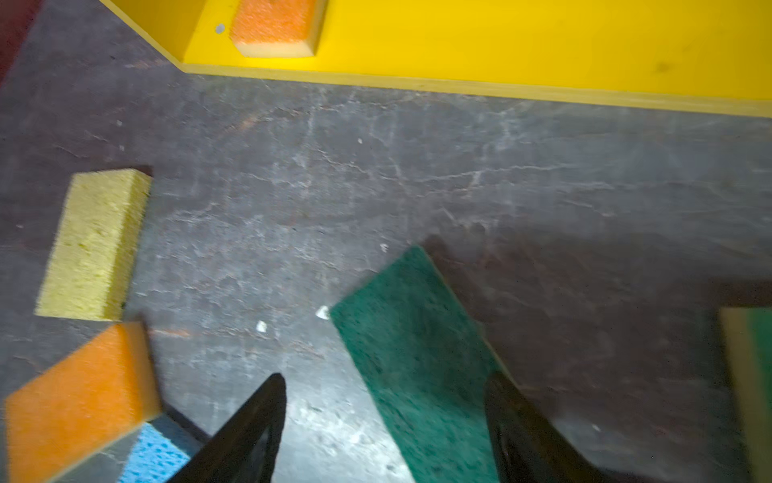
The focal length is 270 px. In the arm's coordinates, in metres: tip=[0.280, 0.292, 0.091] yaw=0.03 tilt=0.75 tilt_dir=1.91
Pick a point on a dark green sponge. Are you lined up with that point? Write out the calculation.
Dark green sponge: at (417, 347)
Going straight down, the gripper lands at: (407, 357)
Offset right in the picture ≈ 0.005 m
Offset up in the picture ≈ 0.005 m
Picture right, in the arm's axes = (cos(yaw), sin(yaw)) = (cos(0.03), sin(0.03)) = (1.000, 0.030)
Picture up, in the arm's axes = (-sin(yaw), cos(yaw)) = (-0.030, 1.000)
Move = offset right × picture right + offset up × picture up = 0.005 × (1.000, 0.030) + 0.005 × (-0.030, 1.000) = (0.005, 0.005) m
Goal = tip + move = (0.280, 0.292) + (0.005, 0.005) = (0.285, 0.297) m
Distance to move = √(0.005² + 0.005²) = 0.007 m
Lined up (within 0.02 m)? 0.007 < 0.02, so yes
